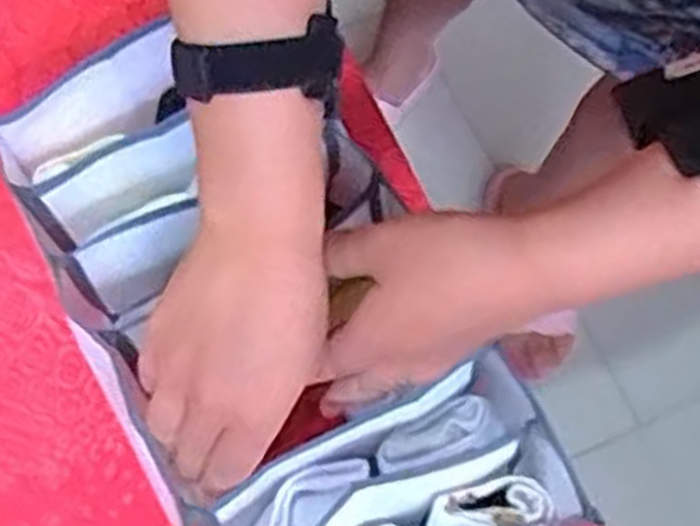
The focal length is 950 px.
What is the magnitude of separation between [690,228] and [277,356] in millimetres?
178

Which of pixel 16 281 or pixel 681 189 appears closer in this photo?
pixel 681 189

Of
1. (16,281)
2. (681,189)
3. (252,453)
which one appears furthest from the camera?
(16,281)

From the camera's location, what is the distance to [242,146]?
0.391 meters

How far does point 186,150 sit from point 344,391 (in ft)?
0.573

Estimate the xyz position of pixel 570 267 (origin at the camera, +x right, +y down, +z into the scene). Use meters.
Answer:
(0.085, 0.001, 0.373)

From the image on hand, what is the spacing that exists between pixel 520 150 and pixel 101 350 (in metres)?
0.748

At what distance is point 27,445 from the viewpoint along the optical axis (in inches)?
22.57

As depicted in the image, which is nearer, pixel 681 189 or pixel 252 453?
pixel 681 189

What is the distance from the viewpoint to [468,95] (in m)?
1.155

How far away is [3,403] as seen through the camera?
0.581 metres

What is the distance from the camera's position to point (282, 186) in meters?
0.401

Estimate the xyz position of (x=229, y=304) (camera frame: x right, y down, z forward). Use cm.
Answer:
(-5.3, 1.8, 41.4)

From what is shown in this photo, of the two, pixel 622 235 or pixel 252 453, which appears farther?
pixel 252 453

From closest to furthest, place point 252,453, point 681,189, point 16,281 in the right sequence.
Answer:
point 681,189
point 252,453
point 16,281

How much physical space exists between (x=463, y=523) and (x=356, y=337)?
0.134m

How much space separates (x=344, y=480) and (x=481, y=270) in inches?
6.95

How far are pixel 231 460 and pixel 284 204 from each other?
0.132 metres

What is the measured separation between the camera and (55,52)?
0.668 meters

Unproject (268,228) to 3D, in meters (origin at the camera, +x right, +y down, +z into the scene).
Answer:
(-0.035, -0.015, 0.405)

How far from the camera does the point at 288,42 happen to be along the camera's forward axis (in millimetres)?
381

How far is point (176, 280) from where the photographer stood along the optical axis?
426 millimetres

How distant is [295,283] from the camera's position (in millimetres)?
415
